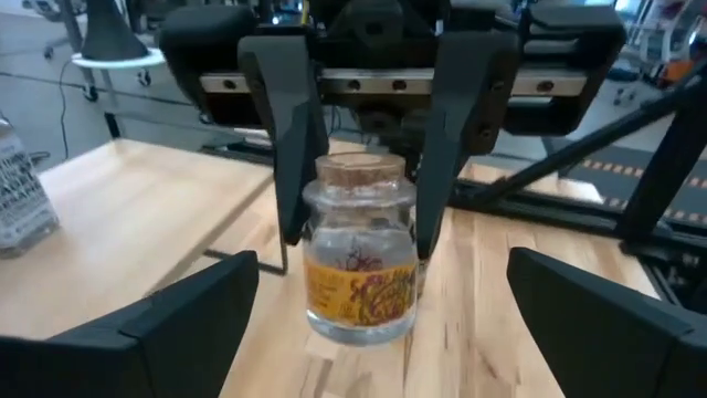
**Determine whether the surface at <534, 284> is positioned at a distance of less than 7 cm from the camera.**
no

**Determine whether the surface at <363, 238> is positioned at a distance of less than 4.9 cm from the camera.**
no

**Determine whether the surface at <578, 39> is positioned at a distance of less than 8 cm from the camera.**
no

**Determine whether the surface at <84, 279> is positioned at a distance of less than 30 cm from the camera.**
yes

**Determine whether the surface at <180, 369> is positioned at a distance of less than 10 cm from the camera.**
yes

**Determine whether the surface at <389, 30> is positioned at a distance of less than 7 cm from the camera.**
no

